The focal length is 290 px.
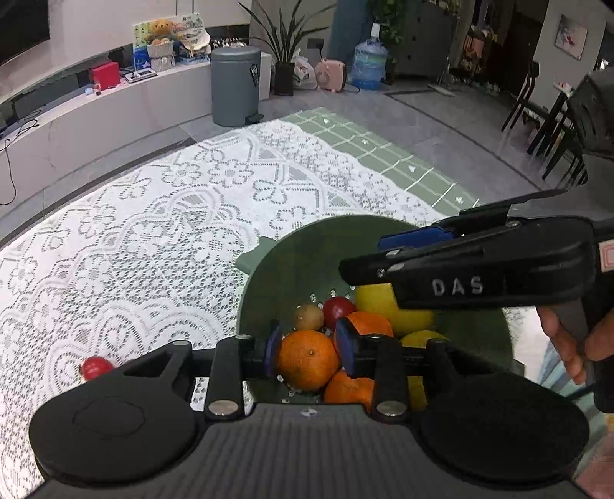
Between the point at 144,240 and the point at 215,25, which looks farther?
the point at 215,25

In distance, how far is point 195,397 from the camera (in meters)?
0.198

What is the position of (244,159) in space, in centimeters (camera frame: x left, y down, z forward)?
(9.8, -14.9, 41.2)

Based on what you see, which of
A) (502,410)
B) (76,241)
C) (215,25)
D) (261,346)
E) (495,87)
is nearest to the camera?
(502,410)

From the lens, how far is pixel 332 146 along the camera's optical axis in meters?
0.465

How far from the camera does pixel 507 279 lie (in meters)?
0.076

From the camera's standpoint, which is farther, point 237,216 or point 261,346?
point 237,216

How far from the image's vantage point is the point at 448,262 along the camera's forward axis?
0.315 ft

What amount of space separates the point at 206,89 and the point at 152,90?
1.002ft

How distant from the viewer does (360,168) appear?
1.411 ft

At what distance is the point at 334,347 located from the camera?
20.9cm

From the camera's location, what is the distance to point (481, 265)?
83 mm

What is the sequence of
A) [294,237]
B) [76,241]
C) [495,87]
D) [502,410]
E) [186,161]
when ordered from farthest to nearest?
[495,87] → [186,161] → [76,241] → [294,237] → [502,410]

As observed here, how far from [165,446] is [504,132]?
3.083 metres

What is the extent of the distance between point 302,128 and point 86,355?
49.2 centimetres

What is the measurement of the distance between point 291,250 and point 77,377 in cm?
23.4

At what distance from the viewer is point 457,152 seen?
1.496 meters

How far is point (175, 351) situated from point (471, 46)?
512.4 centimetres

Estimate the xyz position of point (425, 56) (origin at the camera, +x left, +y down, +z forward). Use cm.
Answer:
(-117.8, -202.7, 220.3)

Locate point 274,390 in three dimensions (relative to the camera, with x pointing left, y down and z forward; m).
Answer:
(0.024, 0.093, 0.183)

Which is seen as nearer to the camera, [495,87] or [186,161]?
[186,161]

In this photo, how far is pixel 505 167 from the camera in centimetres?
153.0

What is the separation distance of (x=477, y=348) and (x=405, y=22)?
8.801 feet
